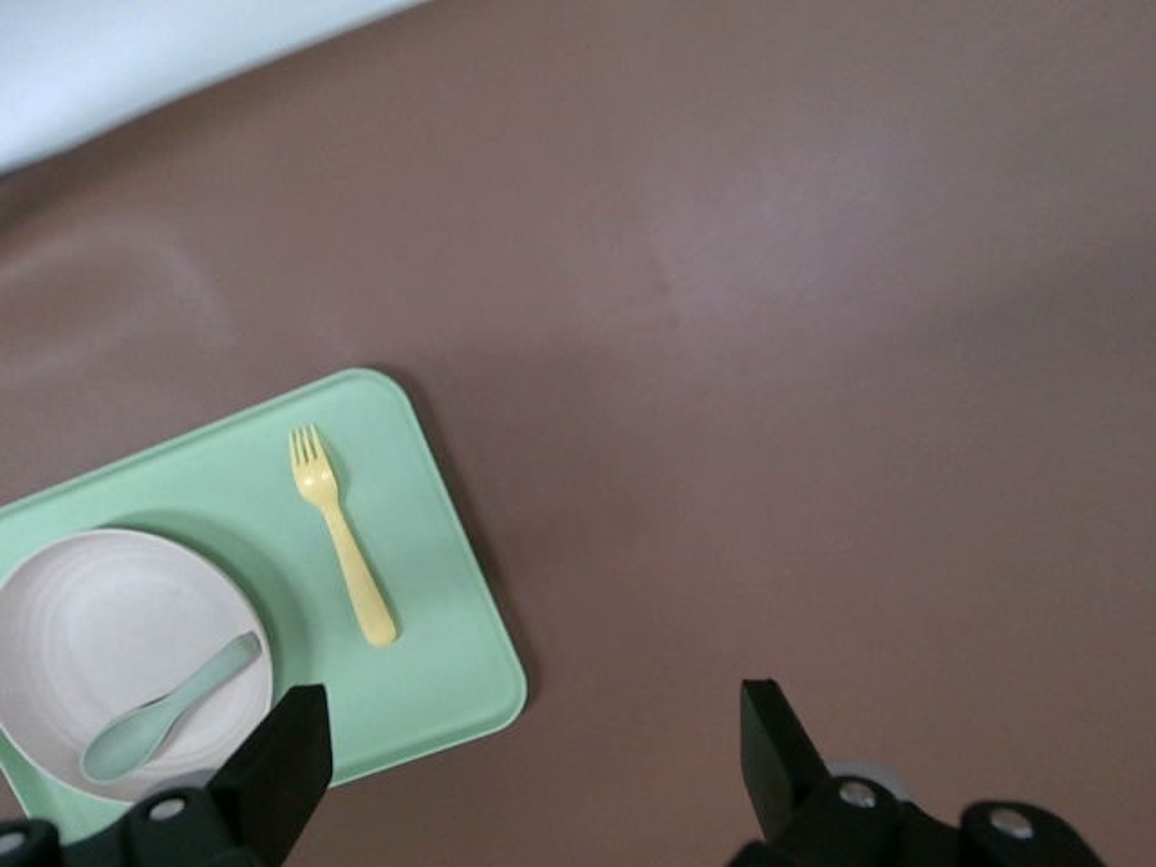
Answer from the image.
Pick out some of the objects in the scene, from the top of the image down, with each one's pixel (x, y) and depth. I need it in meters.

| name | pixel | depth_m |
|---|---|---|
| yellow fork | [315, 479] | 0.461 |
| white plate | [94, 625] | 0.483 |
| green tray | [454, 676] | 0.485 |
| green spoon | [130, 739] | 0.479 |

